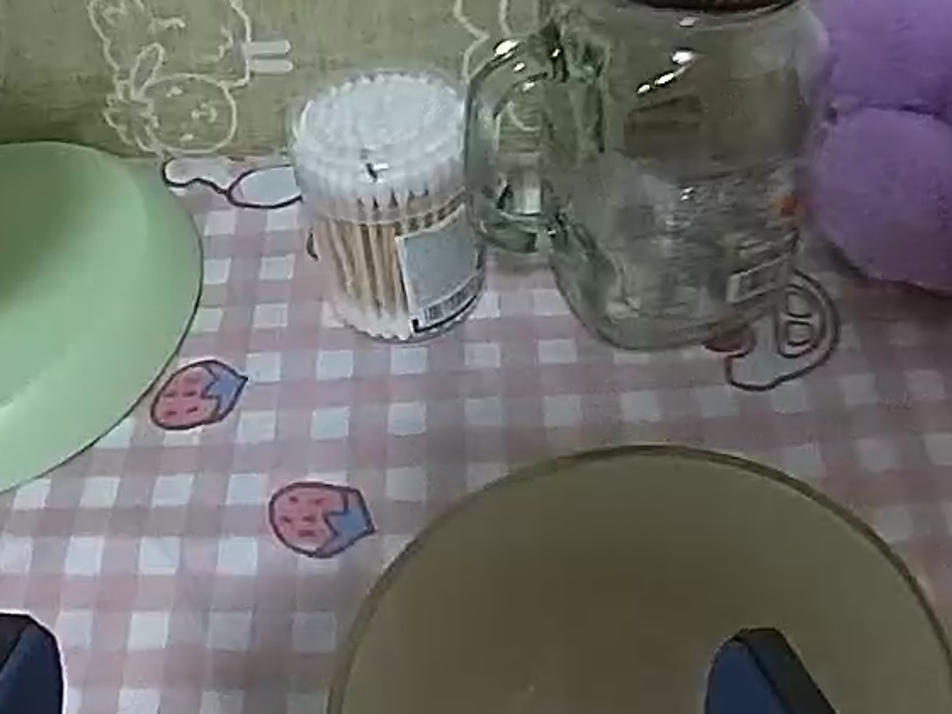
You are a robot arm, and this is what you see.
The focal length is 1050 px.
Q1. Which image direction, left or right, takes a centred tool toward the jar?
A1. right

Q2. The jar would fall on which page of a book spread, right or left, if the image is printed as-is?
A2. right

